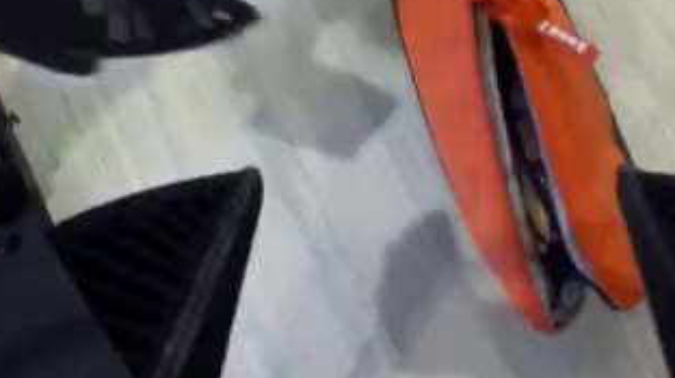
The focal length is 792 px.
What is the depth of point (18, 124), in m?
0.476
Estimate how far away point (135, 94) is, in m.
0.465
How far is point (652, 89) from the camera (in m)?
0.415
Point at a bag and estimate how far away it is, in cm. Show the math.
Location: (440, 68)
Edge pixels: (424, 120), (595, 71)
Span in pixels = √((595 - 424)² + (120 - 71)²) = 178 px
Physical span ≈ 8.5 cm
Distance from the camera = focal length · physical span / span in pixels = 792 · 8.5 / 178 = 37.8 cm
